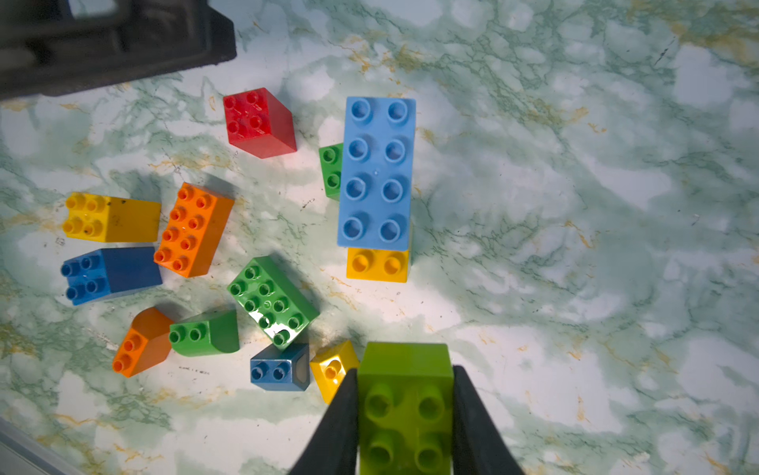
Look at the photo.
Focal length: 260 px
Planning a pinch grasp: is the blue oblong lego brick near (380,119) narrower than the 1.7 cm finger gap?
no
